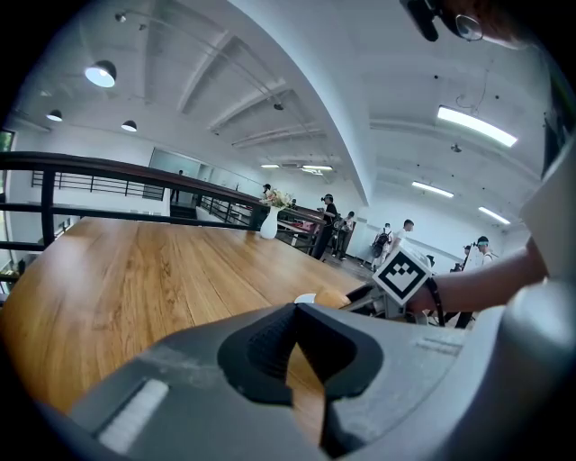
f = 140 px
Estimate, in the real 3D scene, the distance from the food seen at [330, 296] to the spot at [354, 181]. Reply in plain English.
Somewhere around 3.33 meters.
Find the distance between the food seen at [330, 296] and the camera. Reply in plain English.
Roughly 0.27 meters from the viewpoint.
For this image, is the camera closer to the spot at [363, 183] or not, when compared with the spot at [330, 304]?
No
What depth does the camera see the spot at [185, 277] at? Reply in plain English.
About 0.25 meters.
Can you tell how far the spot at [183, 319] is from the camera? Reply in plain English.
0.16 meters or so.
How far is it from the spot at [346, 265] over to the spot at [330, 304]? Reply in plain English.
That's roughly 4.01 meters.
